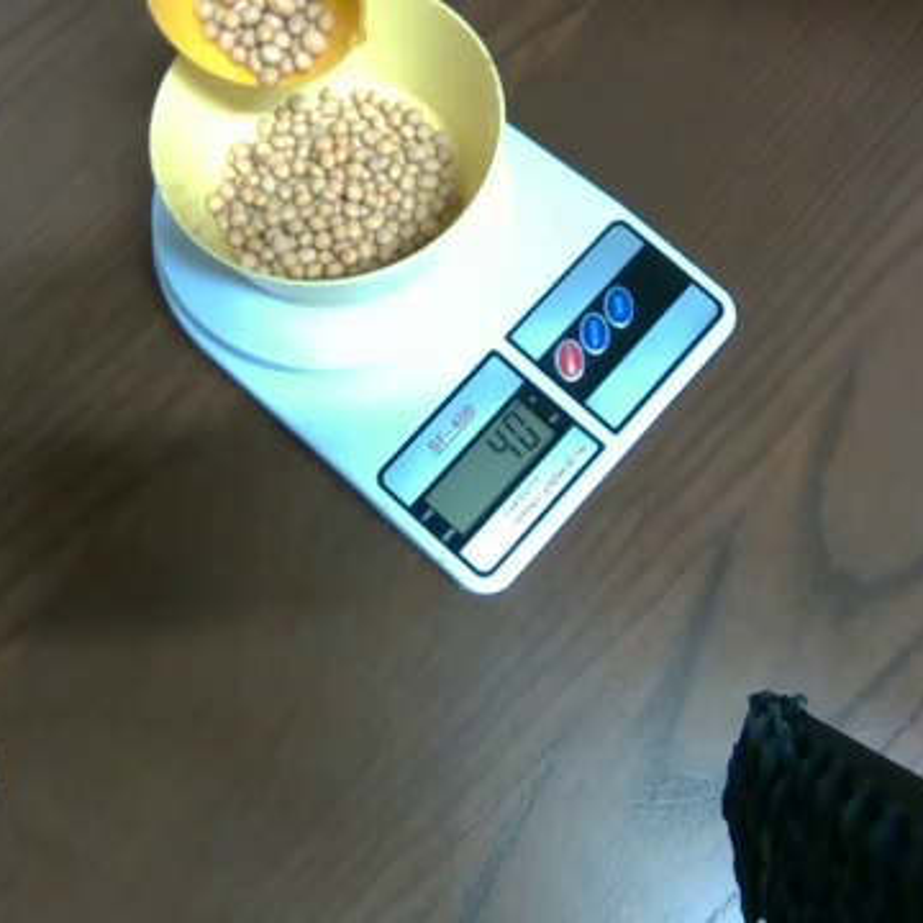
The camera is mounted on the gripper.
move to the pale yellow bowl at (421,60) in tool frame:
Right 2.2cm, up 7.1cm, forward 26.9cm
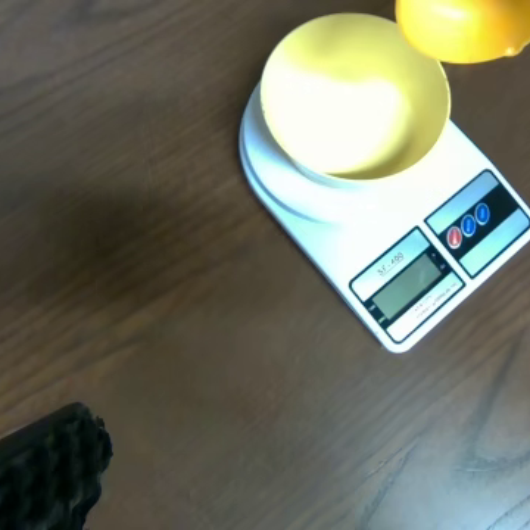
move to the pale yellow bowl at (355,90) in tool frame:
Right 1.5cm, up 3.4cm, forward 29.5cm
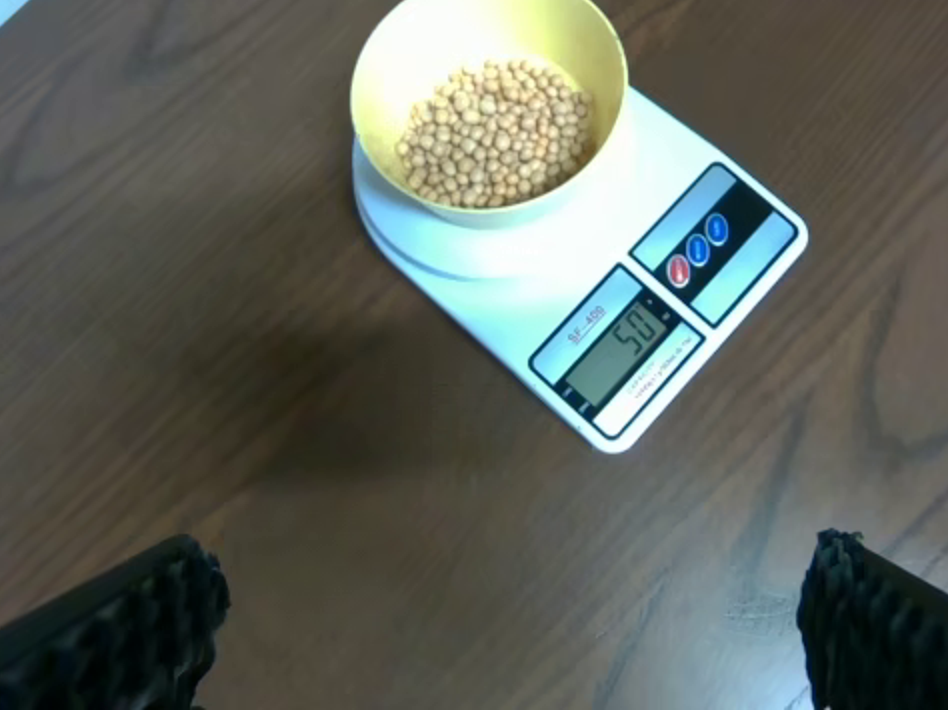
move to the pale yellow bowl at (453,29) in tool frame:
Left 3.0cm, up 7.4cm, forward 27.3cm
